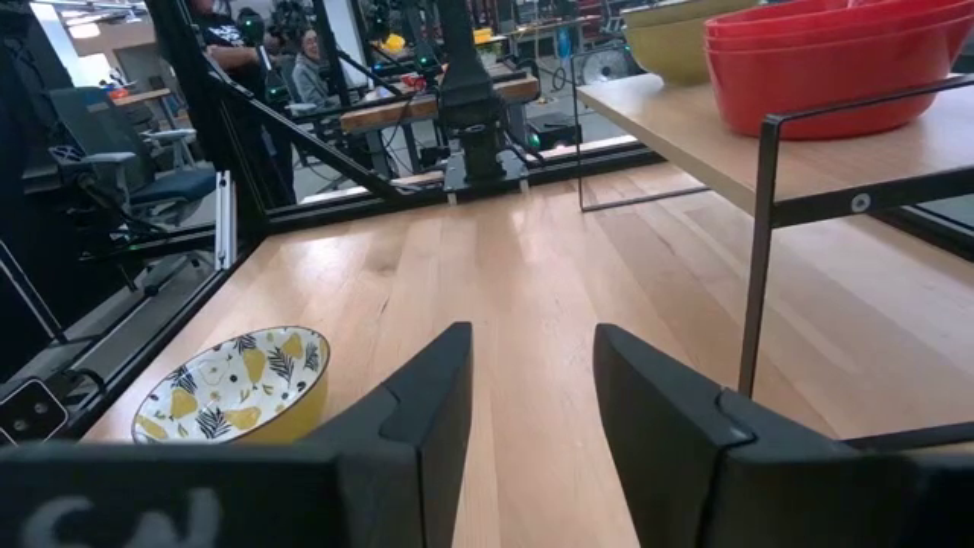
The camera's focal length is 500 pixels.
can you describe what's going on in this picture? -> a dark gripper is reaching over a light wooden tabletop, with a pear-patterned bowl on the left and a raised wooden shelf holding red and yellowish containers on the right. behind the table there's a busy workshop with people, chairs and equipment.
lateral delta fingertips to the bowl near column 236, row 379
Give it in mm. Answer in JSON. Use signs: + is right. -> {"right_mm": -197}
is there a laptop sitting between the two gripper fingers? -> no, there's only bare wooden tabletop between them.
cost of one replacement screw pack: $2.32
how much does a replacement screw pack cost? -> one replacement screw pack costs $2.32.
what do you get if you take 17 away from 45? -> 45 minus 17 is 28.
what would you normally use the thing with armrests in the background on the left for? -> it's an office chair, so it's for sitting on while you work.
